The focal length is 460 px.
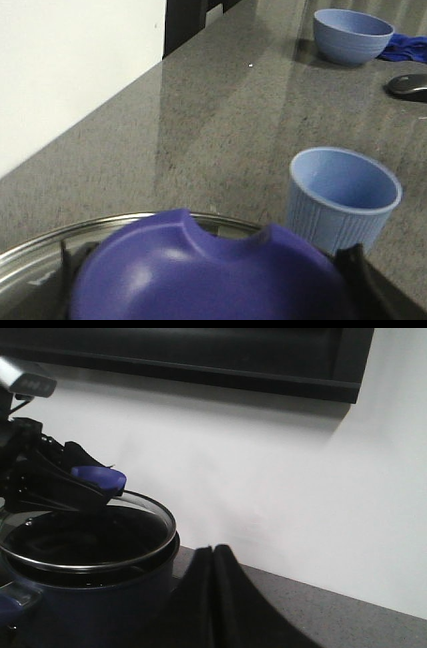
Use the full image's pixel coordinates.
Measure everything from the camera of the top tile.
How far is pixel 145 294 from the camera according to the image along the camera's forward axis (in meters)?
0.091

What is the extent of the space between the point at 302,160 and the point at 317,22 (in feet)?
1.680

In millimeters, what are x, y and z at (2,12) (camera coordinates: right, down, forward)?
(-176, -123, 385)

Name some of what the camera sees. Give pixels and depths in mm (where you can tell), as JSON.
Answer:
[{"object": "blue cloth", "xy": [423, 49], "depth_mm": 899}, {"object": "speckled grey stone table", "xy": [231, 120], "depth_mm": 609}, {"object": "computer mouse", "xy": [417, 88], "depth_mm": 722}, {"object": "ribbed light-blue cup", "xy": [343, 199]}, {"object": "blue bowl", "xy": [353, 35], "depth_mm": 766}]

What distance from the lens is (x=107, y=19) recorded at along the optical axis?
548 mm

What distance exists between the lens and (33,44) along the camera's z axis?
1.419 ft

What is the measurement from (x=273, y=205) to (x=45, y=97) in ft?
0.850

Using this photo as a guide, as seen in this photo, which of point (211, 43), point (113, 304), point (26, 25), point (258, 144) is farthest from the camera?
point (211, 43)

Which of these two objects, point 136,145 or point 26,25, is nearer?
point 26,25

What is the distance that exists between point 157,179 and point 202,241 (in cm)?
38.6

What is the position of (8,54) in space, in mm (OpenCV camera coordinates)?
(-179, -93, 405)

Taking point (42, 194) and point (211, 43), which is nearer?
point (42, 194)

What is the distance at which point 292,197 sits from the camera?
349mm

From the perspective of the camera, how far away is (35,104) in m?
0.465

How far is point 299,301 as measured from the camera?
0.092 meters

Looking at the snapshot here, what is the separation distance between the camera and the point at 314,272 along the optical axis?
0.094m

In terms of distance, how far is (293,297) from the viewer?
92 mm

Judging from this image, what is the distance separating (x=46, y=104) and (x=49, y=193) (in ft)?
0.332
